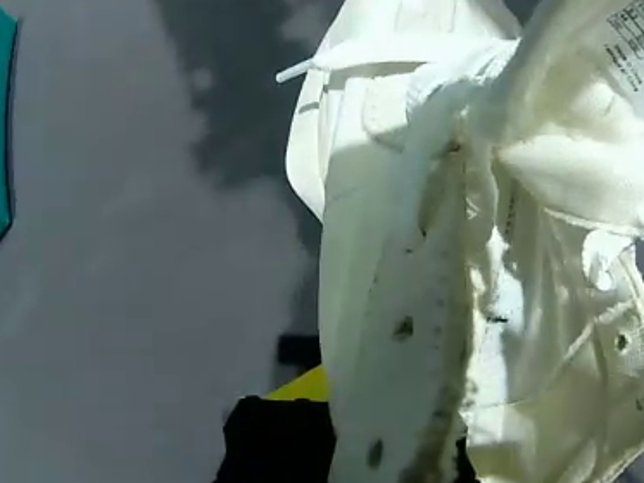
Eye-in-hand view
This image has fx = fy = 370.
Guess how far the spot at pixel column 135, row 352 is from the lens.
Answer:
228 mm
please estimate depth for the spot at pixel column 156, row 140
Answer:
253 mm
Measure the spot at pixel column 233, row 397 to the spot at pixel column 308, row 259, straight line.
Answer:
102 mm
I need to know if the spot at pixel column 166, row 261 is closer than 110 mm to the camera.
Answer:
no
